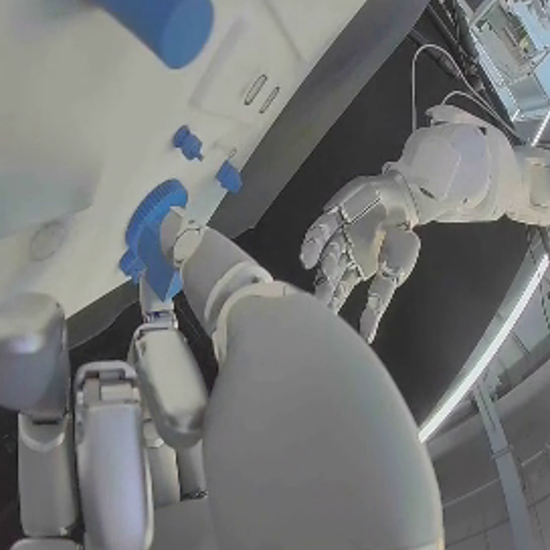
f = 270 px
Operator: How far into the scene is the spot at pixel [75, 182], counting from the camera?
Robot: Close to 4.0 in.
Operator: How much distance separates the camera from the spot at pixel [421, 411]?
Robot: 45.9 in.
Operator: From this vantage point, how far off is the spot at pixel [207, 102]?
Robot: About 6.3 in.
